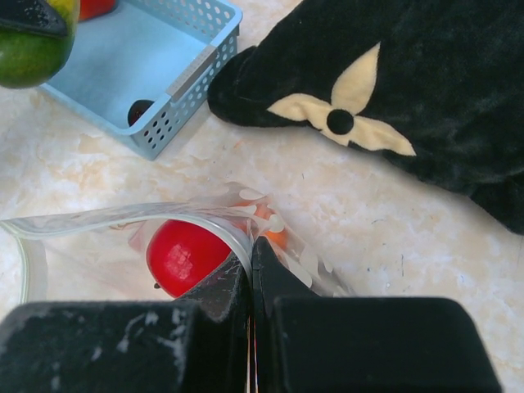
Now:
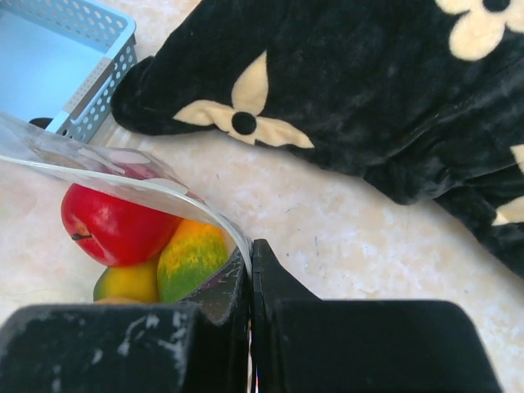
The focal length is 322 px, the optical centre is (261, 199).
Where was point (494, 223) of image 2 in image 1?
out of view
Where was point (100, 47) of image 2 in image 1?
[204, 38]
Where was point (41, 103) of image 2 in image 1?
[145, 87]
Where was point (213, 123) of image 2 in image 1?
[306, 119]
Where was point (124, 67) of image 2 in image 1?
[224, 57]
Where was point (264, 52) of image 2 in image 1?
[378, 44]
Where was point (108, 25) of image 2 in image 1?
[215, 16]
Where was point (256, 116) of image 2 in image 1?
[355, 115]
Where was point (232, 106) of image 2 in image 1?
[330, 103]
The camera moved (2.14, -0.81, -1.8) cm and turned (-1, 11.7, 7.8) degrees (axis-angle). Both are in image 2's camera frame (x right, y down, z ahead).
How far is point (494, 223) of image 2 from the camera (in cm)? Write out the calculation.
In image 1: out of view, so can't triangulate
Estimated depth ~ 35.8 cm
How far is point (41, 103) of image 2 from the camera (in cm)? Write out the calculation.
In image 1: (145, 87)
Lens distortion: small
With the camera's turn undone = (145, 87) rotated by (1, -11.7, -7.8) degrees = (46, 92)
Disparity in y = 92 - 103 = -11 px
Pixels from centre = 92 - 199 = -107 px
Depth = (focal length * move down - pixels from centre * move ahead) / disparity = (322 * (-0.81) - (-107) * (-1.8)) / (-11) = (-260.82 - 192.6) / (-11) = -453.42 / (-11) = 41.2 cm
